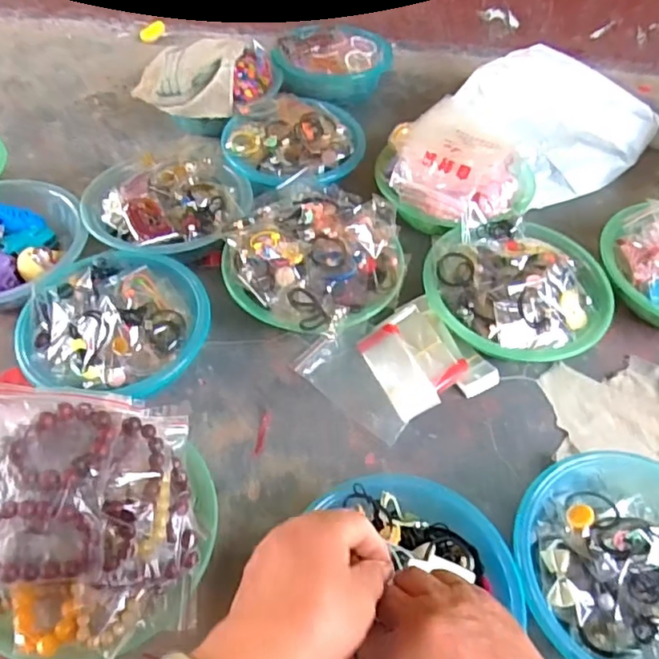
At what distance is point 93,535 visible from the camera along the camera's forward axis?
1.578 ft

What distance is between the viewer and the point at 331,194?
2.704ft

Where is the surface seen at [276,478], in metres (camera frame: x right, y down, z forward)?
(-0.060, 0.171, 0.680)

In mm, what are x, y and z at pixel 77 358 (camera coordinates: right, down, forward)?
(-284, 33, 665)

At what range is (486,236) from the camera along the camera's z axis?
2.737 ft

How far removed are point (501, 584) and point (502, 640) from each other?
28.0 cm

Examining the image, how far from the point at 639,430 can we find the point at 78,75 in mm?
1204

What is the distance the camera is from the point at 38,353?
69.2 centimetres

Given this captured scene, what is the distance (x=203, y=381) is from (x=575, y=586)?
1.561 feet

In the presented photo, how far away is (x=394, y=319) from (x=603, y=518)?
1.113 feet

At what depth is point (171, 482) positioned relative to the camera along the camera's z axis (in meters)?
0.568

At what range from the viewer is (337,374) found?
2.501ft

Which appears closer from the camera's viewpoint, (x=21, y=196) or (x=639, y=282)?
(x=639, y=282)

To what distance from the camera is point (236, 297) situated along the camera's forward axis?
29.48 inches

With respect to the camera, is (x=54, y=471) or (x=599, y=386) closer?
(x=54, y=471)

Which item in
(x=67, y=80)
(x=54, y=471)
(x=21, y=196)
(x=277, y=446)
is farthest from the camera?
(x=67, y=80)

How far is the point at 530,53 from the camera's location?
1.083 m

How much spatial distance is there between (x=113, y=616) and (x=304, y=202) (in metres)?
0.531

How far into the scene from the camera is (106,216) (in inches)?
33.02

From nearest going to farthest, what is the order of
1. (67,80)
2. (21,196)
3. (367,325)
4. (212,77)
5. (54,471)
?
(54,471) < (367,325) < (21,196) < (212,77) < (67,80)

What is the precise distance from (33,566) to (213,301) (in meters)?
0.419

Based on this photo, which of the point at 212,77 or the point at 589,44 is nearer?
the point at 212,77

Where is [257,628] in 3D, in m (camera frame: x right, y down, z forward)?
(-0.034, 0.144, 0.284)
